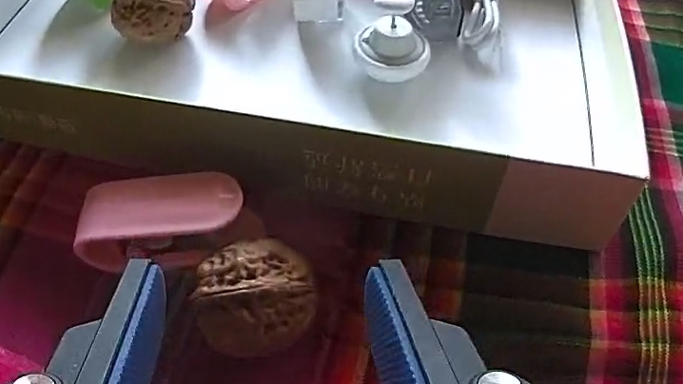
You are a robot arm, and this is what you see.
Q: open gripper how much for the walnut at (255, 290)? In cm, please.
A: Roughly 2.8 cm
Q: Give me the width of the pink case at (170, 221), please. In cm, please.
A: Roughly 2.3 cm
